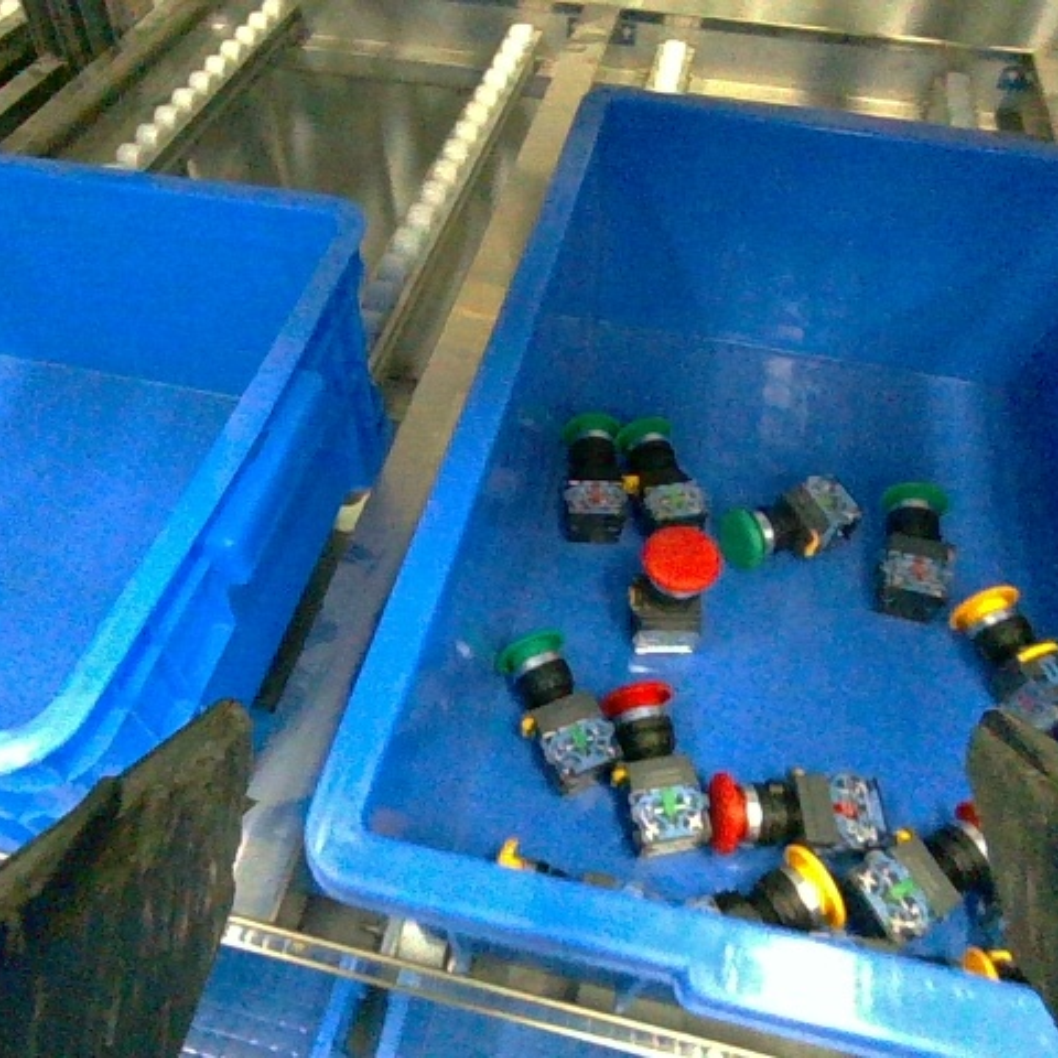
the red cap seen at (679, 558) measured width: 4.0cm
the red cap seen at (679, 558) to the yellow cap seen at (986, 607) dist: 18.2cm
